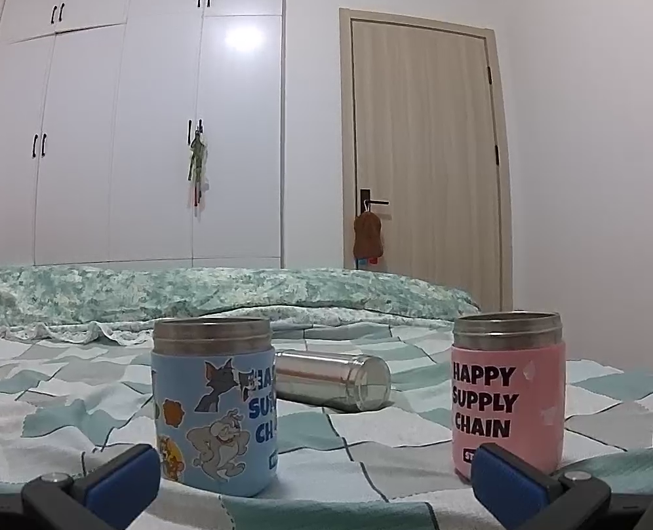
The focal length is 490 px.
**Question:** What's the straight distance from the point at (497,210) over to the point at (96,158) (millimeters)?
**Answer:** 2134 millimeters

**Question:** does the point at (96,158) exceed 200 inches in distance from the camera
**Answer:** no

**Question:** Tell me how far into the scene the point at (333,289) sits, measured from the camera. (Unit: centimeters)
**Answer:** 121.8 centimeters

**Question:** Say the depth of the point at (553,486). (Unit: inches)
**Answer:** 3.7 inches

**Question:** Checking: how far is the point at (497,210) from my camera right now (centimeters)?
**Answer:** 255.9 centimeters

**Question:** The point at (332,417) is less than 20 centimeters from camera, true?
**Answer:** no

